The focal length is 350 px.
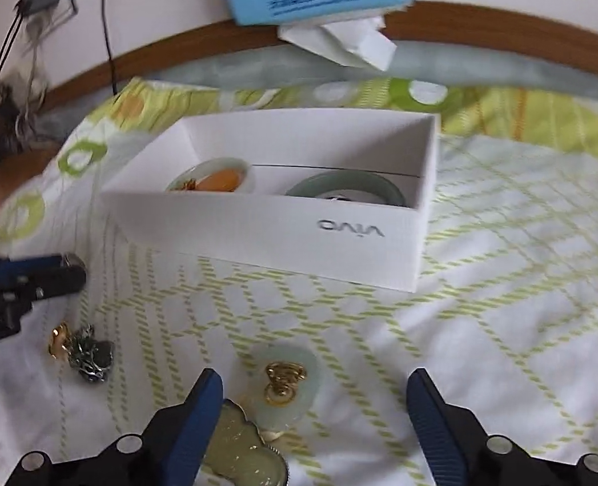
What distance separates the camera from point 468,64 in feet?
0.905

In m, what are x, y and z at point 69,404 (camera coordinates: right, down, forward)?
(-0.117, 0.076, 0.135)

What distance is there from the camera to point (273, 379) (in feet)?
0.406

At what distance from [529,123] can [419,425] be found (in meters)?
0.259

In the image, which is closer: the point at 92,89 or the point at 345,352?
the point at 345,352

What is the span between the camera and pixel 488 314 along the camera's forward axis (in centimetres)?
13.3

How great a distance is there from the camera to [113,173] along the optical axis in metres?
0.313

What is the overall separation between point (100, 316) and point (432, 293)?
6.99 inches

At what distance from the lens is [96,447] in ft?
0.382

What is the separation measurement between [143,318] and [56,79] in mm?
641

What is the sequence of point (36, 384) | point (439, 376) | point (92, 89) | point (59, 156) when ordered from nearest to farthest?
point (439, 376) → point (36, 384) → point (59, 156) → point (92, 89)

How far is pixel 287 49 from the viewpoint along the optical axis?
0.339 m

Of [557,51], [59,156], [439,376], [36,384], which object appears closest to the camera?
[439,376]

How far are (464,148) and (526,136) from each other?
62 mm

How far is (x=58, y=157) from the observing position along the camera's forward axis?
0.338m

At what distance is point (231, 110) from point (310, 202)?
0.268 meters

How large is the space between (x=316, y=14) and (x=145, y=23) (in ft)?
0.950

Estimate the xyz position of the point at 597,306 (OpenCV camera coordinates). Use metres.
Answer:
(0.140, 0.025, 0.119)

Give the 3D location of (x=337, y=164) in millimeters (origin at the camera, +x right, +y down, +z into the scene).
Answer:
(25, -52, 228)

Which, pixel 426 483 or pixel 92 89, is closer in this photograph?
pixel 426 483

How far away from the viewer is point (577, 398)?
0.308 ft

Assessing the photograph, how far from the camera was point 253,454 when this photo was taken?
0.108 meters

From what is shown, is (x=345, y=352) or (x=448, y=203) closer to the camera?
(x=345, y=352)
